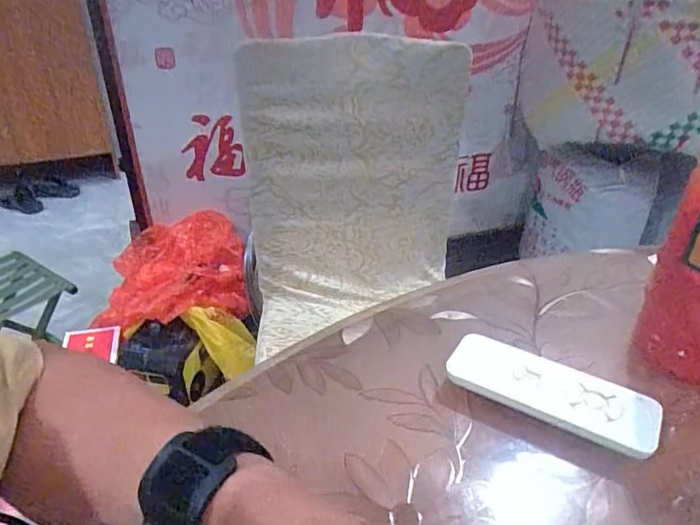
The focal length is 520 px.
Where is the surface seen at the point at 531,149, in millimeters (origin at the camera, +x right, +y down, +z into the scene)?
(481, -299, 1386)

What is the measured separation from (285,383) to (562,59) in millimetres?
1030

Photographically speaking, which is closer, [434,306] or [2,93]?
[434,306]

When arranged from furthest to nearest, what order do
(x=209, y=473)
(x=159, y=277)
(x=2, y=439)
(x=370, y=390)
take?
(x=159, y=277) > (x=370, y=390) > (x=2, y=439) > (x=209, y=473)

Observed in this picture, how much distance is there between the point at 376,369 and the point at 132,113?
1.232 meters

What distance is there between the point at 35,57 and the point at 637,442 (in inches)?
94.95

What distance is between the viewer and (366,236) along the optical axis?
1.016m

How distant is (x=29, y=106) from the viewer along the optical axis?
222.3 cm

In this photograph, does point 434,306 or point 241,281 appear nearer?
point 434,306

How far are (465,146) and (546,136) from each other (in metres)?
0.225

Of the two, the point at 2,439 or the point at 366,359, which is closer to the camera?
the point at 2,439

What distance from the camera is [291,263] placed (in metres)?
1.024

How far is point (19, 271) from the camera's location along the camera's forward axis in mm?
1367

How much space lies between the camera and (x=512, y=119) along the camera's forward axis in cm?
143.2

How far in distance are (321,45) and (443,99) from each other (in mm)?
235

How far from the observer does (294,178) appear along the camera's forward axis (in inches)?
37.09

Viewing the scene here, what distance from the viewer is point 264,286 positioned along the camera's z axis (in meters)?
1.060

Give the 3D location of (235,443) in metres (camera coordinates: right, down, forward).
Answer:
(-0.052, 0.082, 0.237)

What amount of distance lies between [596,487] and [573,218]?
1200 mm

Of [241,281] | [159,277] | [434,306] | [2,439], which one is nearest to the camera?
[2,439]

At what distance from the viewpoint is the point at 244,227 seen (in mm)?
1387

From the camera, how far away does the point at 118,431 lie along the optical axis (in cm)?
25.5

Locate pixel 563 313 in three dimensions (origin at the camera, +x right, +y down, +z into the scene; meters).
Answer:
(0.181, 0.043, 0.442)
